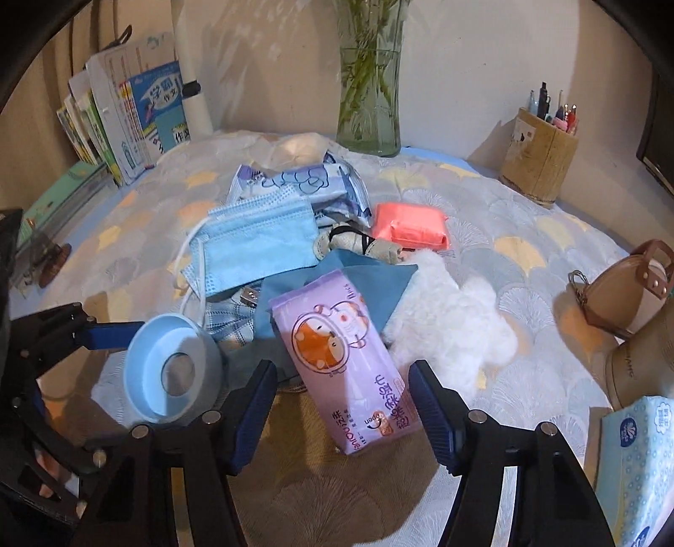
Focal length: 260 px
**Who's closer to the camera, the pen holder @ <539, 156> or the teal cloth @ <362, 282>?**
teal cloth

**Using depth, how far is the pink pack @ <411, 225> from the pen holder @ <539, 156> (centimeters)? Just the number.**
22.5

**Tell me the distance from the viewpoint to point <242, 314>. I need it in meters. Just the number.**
0.147

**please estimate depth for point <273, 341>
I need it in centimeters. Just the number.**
13.0

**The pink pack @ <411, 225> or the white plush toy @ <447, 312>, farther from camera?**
pink pack

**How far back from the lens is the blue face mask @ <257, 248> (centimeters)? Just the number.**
16.1

